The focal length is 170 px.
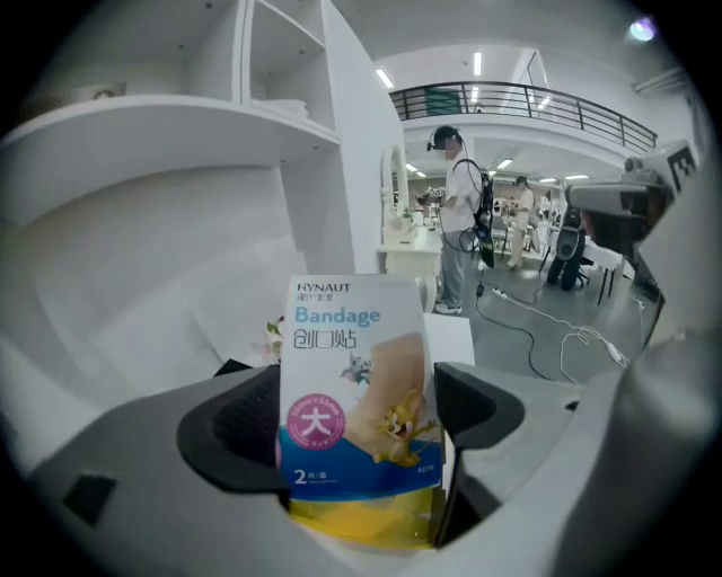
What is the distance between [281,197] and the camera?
1.632ft

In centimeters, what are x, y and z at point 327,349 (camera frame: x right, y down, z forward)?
(-1.5, 3.0, 7.4)

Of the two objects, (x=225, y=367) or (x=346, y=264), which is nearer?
(x=225, y=367)

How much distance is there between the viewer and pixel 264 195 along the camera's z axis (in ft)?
1.45

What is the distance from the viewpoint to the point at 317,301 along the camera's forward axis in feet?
0.28

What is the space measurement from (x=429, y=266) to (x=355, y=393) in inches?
47.34

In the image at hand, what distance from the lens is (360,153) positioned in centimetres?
86.1

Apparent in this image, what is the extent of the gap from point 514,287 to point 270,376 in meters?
2.75

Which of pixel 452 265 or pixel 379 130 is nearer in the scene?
pixel 379 130

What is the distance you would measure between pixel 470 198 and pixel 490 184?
21.2 cm

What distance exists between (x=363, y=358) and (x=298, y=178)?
0.57 m

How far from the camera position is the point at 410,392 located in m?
0.07

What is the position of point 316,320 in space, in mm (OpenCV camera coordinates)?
(-22, 17, 80)

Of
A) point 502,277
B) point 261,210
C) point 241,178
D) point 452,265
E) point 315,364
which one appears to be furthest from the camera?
point 502,277

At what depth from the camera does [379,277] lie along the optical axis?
9.6 centimetres

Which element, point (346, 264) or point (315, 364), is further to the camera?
point (346, 264)

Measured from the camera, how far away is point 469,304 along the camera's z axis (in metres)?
1.68

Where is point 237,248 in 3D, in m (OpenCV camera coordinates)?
(-0.331, -0.100, 0.391)

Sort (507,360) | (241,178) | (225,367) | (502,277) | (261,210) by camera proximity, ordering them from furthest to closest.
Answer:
1. (502,277)
2. (507,360)
3. (261,210)
4. (241,178)
5. (225,367)

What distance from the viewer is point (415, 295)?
0.10 metres

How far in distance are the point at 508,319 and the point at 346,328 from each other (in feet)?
6.53

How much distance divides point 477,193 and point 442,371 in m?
1.47

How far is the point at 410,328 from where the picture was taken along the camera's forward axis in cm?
8.8
